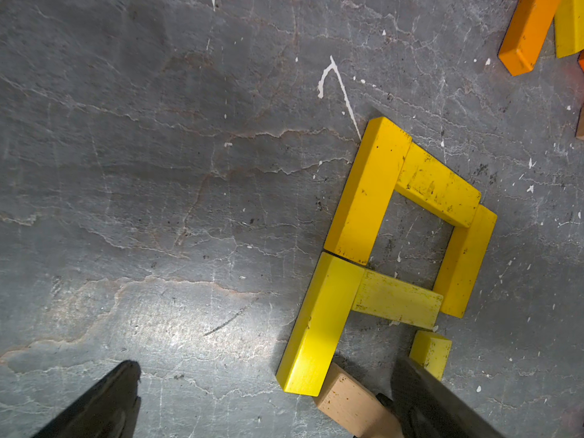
Prompt: Estimate the yellow building block at column 383, row 148's real width, not how big it looks in the image. Round it.
Response: 3 cm.

Prompt: Is the crosswise yellow block at column 325, row 309 small enough across to fit a 6.8 cm opening?
Response: Yes.

Prompt: What is the distance between the camera and the tan block at column 346, row 401? Round it.
Response: 19 cm.

Prompt: Measure the crosswise yellow block at column 325, row 309 for me, longest side. Round it.
Response: 9 cm.

